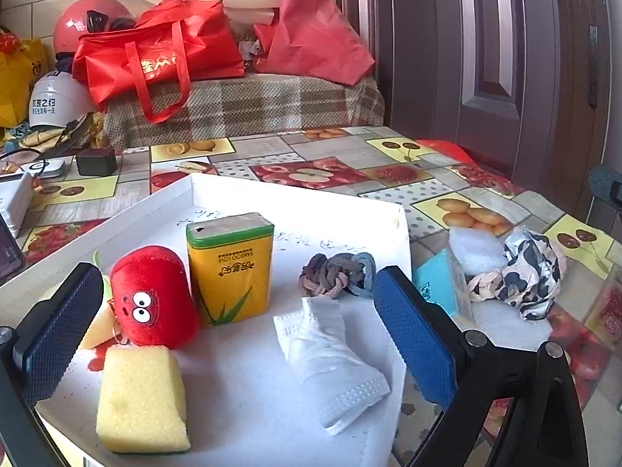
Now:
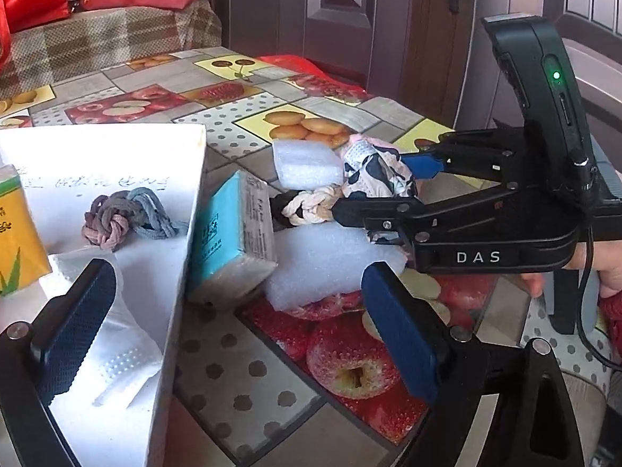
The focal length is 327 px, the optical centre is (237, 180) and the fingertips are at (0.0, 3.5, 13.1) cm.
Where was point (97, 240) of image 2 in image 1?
[315, 292]
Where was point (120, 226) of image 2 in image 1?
[342, 282]
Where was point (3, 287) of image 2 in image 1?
[219, 317]
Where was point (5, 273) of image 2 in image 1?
[228, 305]
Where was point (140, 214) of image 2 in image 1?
[357, 275]
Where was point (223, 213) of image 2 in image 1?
[434, 283]
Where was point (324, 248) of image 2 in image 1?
[493, 319]
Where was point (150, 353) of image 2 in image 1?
[384, 386]
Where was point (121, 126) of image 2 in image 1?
[318, 193]
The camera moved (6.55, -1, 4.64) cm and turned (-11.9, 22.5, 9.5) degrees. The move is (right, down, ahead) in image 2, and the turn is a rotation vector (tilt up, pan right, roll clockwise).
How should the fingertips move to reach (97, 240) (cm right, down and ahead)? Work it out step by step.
Same point in image 1: (315, 292)
Lens distortion: too large to triangulate
Estimated depth: about 20.0 cm
Right of the camera: about -9.3 cm
Down from the camera: about 4.0 cm
From the fingertips = (right, down, depth) - fingertips = (-9.3, 4.0, 20.0) - (0.0, 3.5, 13.1) = (-9.3, 0.5, 6.9) cm
Would closing now pinch that exact spot? no
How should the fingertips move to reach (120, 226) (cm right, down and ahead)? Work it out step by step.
Same point in image 1: (342, 282)
Lens distortion: too large to triangulate
Estimated depth: about 19.8 cm
Right of the camera: about -7.5 cm
Down from the camera: about 2.9 cm
From the fingertips = (right, down, depth) - fingertips = (-7.5, 2.9, 19.8) - (0.0, 3.5, 13.1) = (-7.5, -0.6, 6.7) cm
Would closing now pinch that exact spot? no
